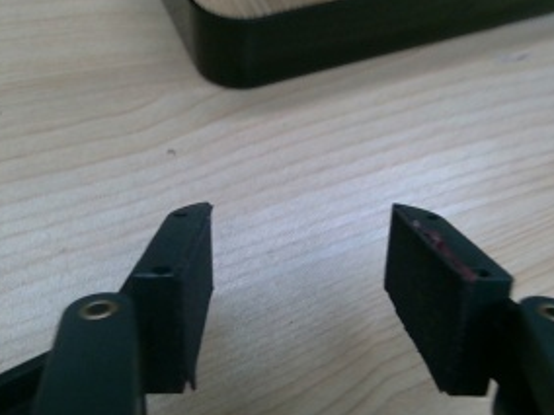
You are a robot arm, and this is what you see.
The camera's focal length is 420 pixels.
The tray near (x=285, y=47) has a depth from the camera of 148mm.
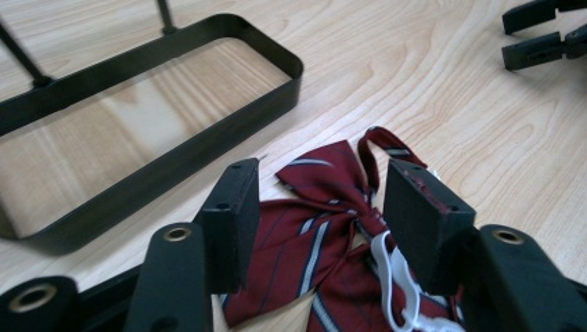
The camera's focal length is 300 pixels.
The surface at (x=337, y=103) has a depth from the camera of 237mm.
